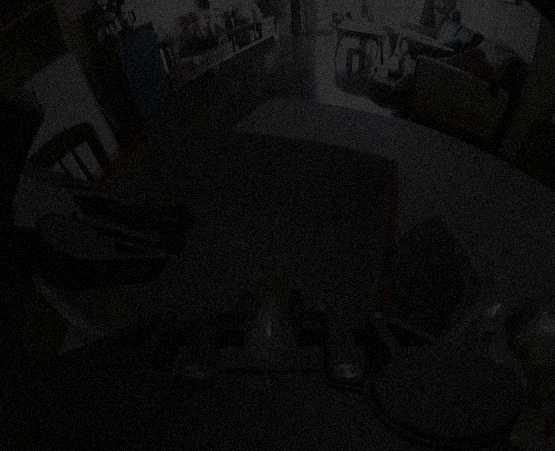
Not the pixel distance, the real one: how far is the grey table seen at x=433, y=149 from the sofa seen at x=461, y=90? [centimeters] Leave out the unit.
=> 141.0
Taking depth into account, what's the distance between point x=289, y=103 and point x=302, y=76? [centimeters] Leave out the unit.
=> 224.2
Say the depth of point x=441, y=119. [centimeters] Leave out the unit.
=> 133.8
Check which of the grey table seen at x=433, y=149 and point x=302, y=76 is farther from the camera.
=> point x=302, y=76
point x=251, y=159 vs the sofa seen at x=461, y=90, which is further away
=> sofa seen at x=461, y=90
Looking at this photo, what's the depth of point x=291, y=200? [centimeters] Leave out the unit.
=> 26.8
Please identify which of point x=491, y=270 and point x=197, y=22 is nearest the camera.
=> point x=491, y=270
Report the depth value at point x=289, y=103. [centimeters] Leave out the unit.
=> 45.0
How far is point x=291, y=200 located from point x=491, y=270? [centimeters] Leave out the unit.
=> 26.1
